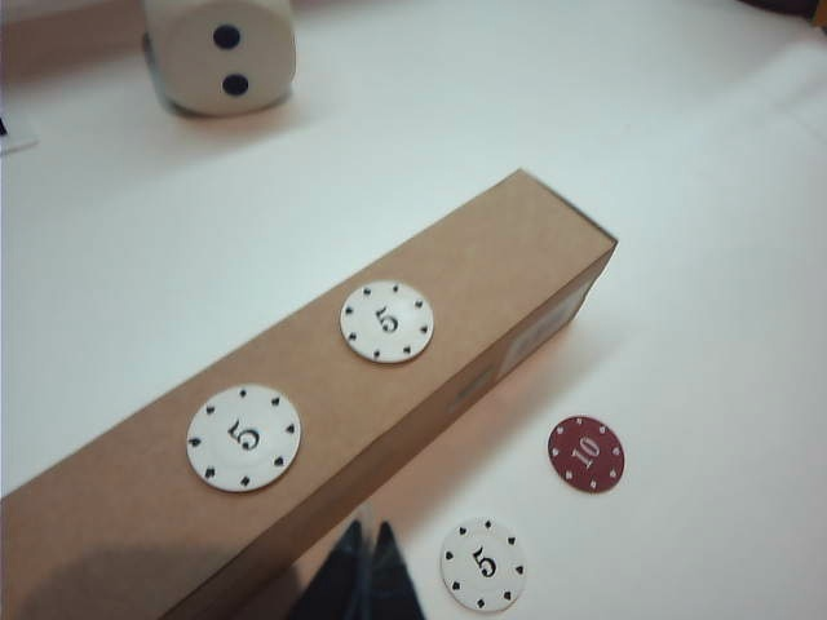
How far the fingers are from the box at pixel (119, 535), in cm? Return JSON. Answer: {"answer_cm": 13.2}
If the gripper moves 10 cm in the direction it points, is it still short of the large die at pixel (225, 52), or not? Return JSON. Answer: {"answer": true}
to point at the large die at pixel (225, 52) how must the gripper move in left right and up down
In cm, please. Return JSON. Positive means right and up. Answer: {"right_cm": -11.1, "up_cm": 4.5}
